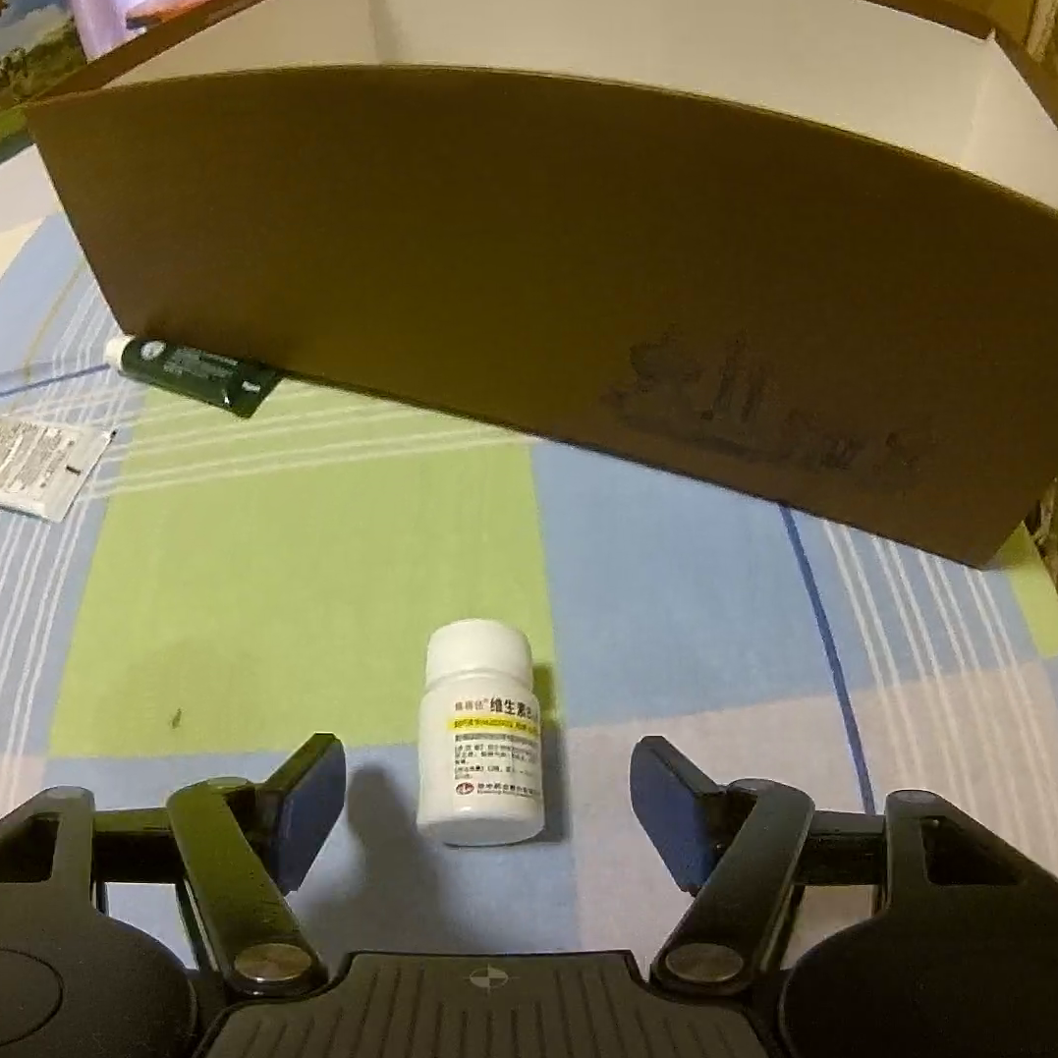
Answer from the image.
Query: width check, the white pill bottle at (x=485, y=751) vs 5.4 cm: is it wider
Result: No.
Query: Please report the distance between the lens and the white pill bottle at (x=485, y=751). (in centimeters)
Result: 14.4 cm.
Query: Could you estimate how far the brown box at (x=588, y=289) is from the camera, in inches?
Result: 6.8 in.
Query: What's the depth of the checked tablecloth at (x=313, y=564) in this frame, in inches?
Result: 8.3 in.
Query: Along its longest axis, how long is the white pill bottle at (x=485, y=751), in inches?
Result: 2.0 in.
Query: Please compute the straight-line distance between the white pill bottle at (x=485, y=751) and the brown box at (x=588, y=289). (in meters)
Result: 0.113 m.
